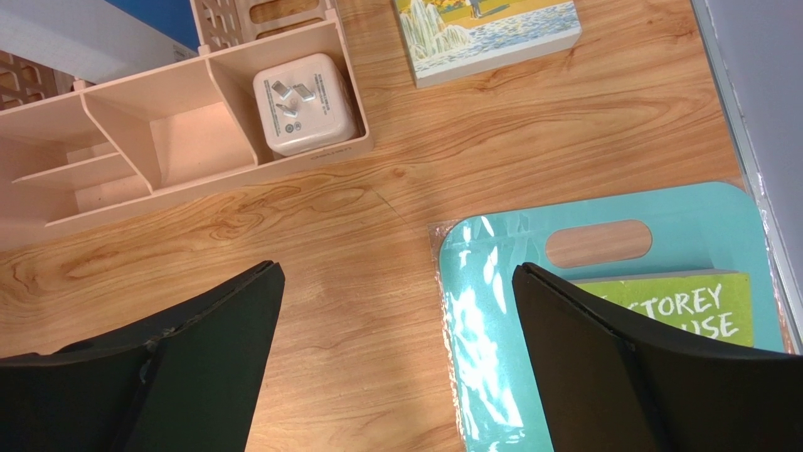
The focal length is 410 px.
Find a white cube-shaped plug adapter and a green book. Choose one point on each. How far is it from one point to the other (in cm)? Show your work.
White cube-shaped plug adapter: pixel (303, 103), depth ≈ 26.4 cm
Green book: pixel (678, 306), depth ≈ 28.4 cm
Gap across the image ≈ 29.5 cm
Depth gap = 28.4 - 26.4 = 2.0 cm
Total distance = √(gap across the image² + depth gap²) = √(29.5² + 2.0²) = 29.6 cm
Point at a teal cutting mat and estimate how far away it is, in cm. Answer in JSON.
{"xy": [500, 310], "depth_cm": 31.7}
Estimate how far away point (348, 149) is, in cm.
29.7
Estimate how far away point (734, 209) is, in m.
0.313
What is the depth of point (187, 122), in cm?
30.1
